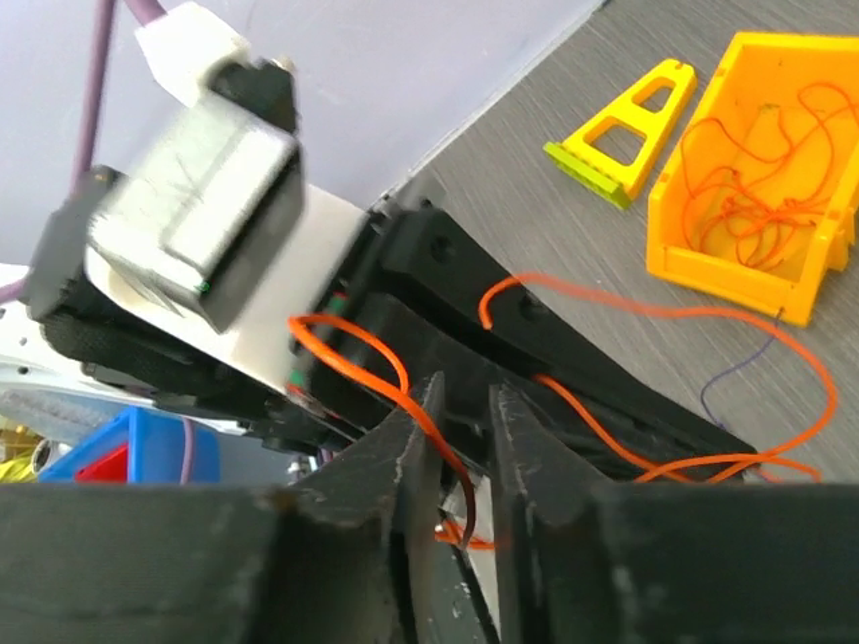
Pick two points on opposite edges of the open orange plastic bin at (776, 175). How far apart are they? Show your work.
Physical size ~ 18.6 cm
Edges: (713, 295), (849, 36)
Size in the image = sqrt((849 - 713)**2 + (295 - 36)**2) = 293 px
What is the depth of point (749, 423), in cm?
40.2
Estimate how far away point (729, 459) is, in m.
0.17
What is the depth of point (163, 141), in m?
0.12
